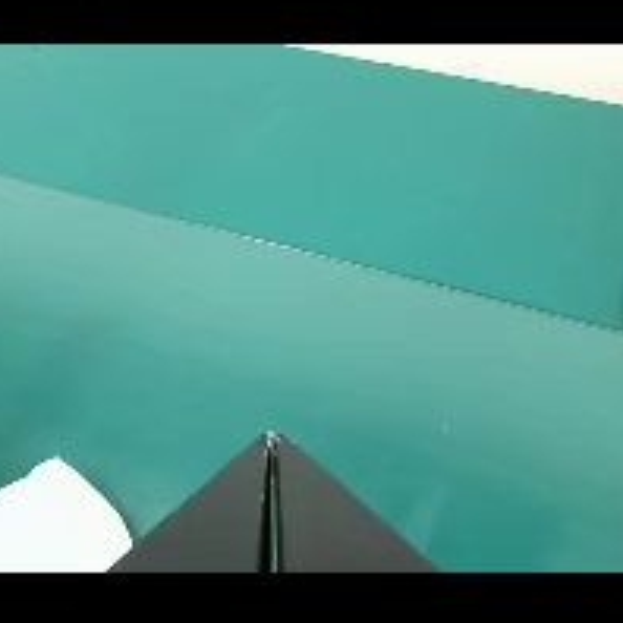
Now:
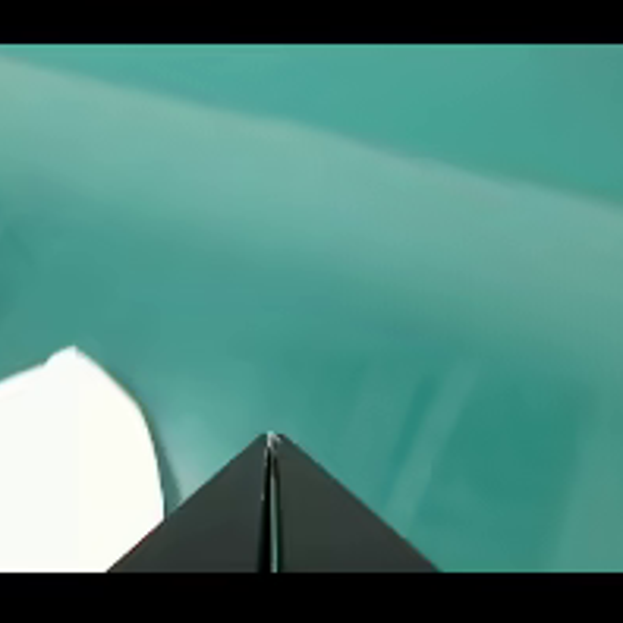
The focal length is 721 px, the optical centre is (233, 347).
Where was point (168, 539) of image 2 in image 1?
on the gripper
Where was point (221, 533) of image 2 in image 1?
on the gripper
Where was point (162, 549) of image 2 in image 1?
on the gripper
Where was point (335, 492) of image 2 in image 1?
on the gripper
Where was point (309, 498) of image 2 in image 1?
on the gripper
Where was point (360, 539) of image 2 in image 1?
on the gripper
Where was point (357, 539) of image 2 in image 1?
on the gripper
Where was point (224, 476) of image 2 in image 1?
on the gripper
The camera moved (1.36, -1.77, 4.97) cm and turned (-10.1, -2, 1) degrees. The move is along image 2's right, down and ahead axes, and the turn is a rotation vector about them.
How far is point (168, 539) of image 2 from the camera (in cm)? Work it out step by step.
In image 1: it moves with the camera, so can't triangulate
Estimated depth ≈ 11.3 cm
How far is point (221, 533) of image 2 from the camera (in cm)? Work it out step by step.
In image 1: it moves with the camera, so can't triangulate
Estimated depth ≈ 11.5 cm
